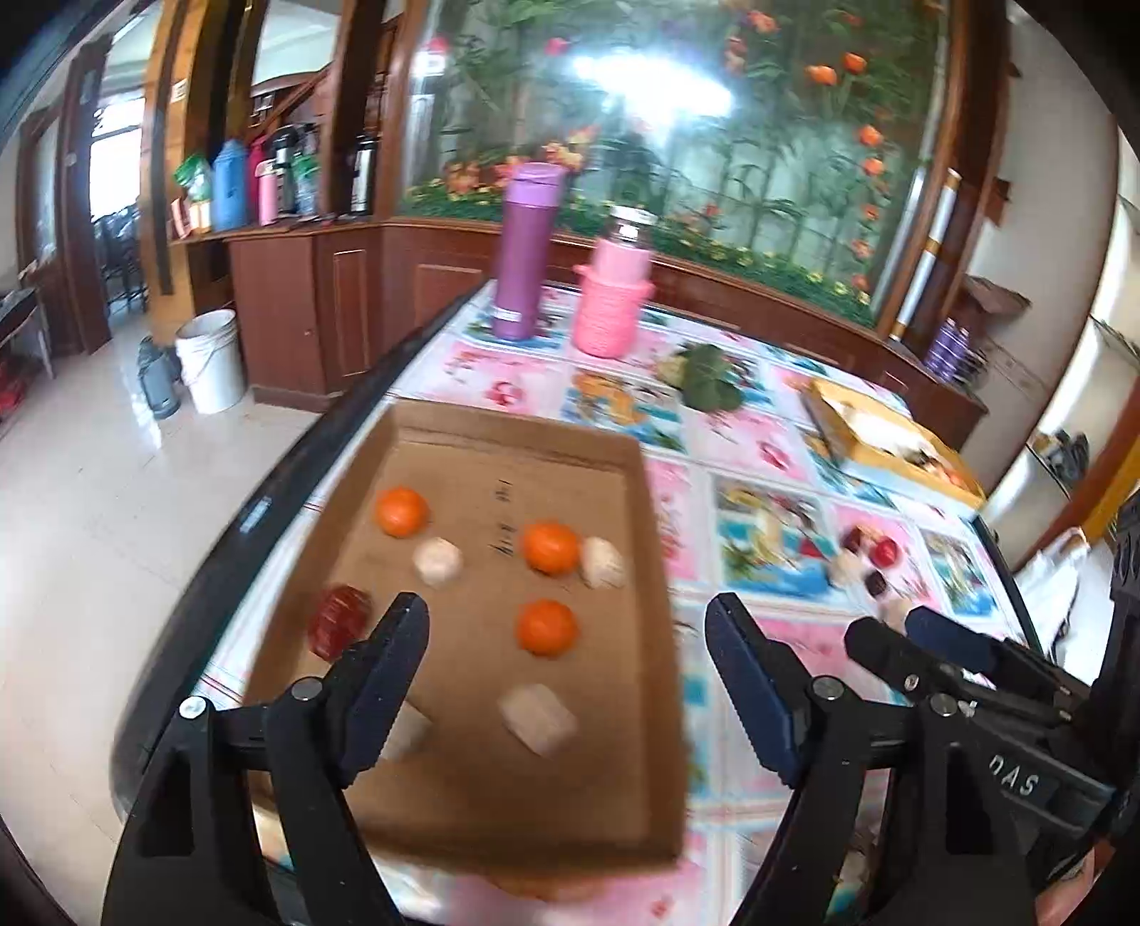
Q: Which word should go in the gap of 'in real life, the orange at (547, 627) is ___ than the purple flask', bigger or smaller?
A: smaller
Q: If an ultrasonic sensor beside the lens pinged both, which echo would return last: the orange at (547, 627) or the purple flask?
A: the purple flask
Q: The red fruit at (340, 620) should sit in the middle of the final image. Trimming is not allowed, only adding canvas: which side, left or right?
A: left
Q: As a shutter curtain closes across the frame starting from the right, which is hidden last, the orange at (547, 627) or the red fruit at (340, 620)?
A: the red fruit
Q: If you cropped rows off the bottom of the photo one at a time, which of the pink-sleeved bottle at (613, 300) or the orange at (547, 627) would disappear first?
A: the orange
